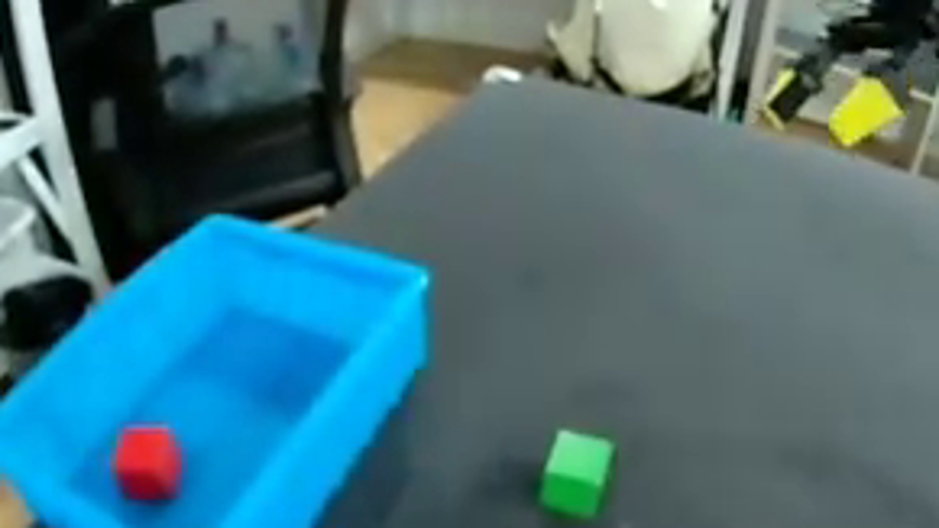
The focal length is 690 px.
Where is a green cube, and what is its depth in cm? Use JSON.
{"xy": [574, 477], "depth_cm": 34.1}
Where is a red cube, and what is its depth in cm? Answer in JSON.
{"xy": [150, 455], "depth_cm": 32.0}
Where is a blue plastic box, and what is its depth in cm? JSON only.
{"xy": [257, 341], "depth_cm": 43.6}
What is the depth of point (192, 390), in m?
0.398
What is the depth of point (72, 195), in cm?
125.7
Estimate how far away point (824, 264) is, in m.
0.574
